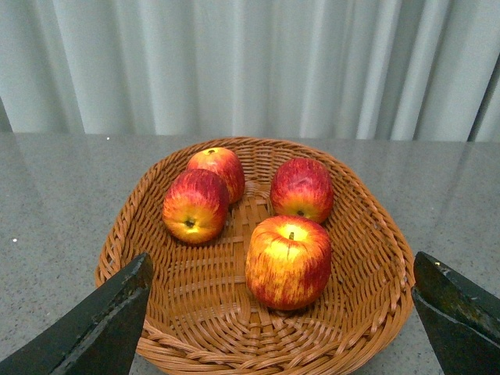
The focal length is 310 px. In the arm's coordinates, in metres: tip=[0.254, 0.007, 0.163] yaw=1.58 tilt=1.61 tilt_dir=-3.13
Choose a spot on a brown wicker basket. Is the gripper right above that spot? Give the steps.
Brown wicker basket: pixel (205, 324)
Spot straight below the gripper: below the picture
Offset right in the picture: about -0.040 m
Offset up in the picture: about 0.087 m
Picture right, in the arm's axes = (cos(yaw), sin(yaw)) = (cos(1.58), sin(1.58)) = (-0.009, 1.000)
Picture up, in the arm's axes = (-sin(yaw), cos(yaw)) = (-1.000, -0.009)
Move = offset right * picture right + offset up * picture up = -0.040 * (-0.009, 1.000) + 0.087 * (-1.000, -0.009) = (-0.087, -0.041) m
Target = tip + move = (0.254, 0.007) + (-0.087, -0.041) = (0.167, -0.034) m
Distance to move = sqrt((-0.087)^2 + (-0.041)^2) = 0.096 m
Lined up (within 0.02 m)? 0.096 >= 0.02, so no
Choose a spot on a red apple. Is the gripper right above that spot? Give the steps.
Red apple: pixel (301, 183)
Spot straight below the gripper: below the picture
Offset right in the picture: about 0.045 m
Offset up in the picture: about 0.206 m
Picture right, in the arm's axes = (cos(yaw), sin(yaw)) = (cos(1.58), sin(1.58)) = (-0.009, 1.000)
Picture up, in the arm's axes = (-sin(yaw), cos(yaw)) = (-1.000, -0.009)
Move = offset right * picture right + offset up * picture up = 0.045 * (-0.009, 1.000) + 0.206 * (-1.000, -0.009) = (-0.206, 0.043) m
Target = tip + move = (0.254, 0.007) + (-0.206, 0.043) = (0.048, 0.050) m
Distance to move = sqrt((-0.206)^2 + 0.043^2) = 0.210 m
Lined up (within 0.02 m)? 0.210 >= 0.02, so no
